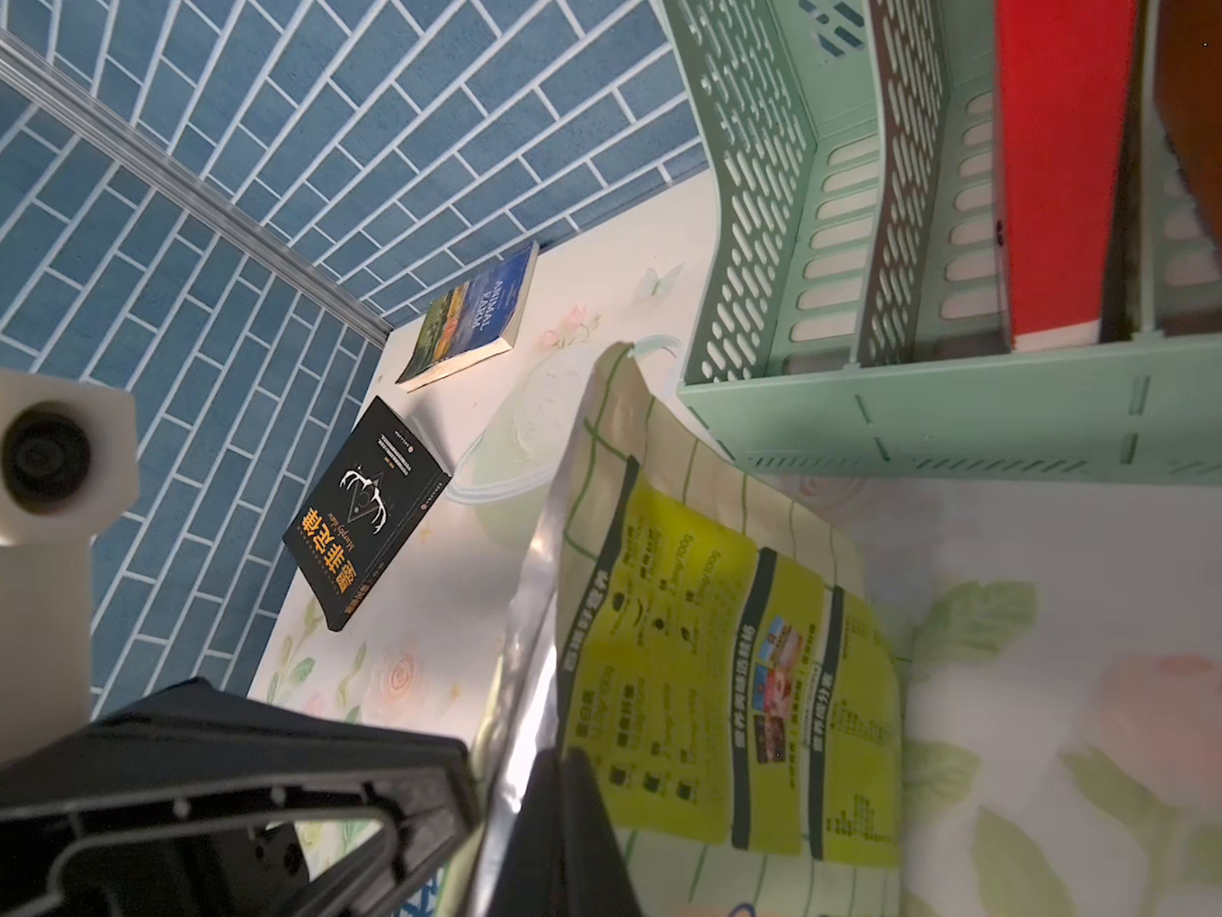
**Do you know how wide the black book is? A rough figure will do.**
21 cm

